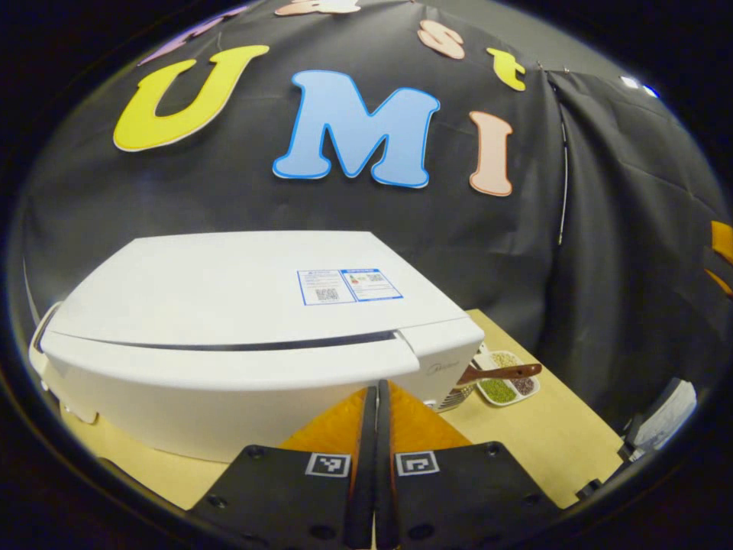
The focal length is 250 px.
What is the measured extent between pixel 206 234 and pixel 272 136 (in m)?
0.267

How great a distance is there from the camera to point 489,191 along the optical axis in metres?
0.591

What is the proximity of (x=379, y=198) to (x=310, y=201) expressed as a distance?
15.5 centimetres

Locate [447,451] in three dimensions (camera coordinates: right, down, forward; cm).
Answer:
(2.7, 6.9, 6.0)

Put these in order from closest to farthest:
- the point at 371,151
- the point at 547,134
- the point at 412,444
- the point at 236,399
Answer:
the point at 412,444 < the point at 236,399 < the point at 371,151 < the point at 547,134

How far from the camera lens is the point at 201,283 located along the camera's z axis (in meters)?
0.188

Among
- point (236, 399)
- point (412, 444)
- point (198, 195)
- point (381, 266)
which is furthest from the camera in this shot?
point (198, 195)

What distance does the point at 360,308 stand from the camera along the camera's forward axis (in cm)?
19.2

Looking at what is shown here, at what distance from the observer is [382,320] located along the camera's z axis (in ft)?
0.592

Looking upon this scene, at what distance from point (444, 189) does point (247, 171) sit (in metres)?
0.460

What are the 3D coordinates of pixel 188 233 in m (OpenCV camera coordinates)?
(-0.367, -0.100, 0.401)

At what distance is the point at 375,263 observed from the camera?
278 millimetres

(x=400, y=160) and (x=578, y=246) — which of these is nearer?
(x=400, y=160)

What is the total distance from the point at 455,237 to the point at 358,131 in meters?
0.387

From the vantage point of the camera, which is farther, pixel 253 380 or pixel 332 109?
pixel 332 109

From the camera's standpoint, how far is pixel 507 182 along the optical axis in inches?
23.39

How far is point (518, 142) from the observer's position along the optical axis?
553 millimetres

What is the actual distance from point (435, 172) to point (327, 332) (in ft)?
1.753

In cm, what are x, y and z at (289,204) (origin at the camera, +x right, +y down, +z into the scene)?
(-16.0, -16.7, 47.2)

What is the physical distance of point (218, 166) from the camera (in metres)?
0.373

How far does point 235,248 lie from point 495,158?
0.692 metres

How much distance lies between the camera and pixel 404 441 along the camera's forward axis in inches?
3.00
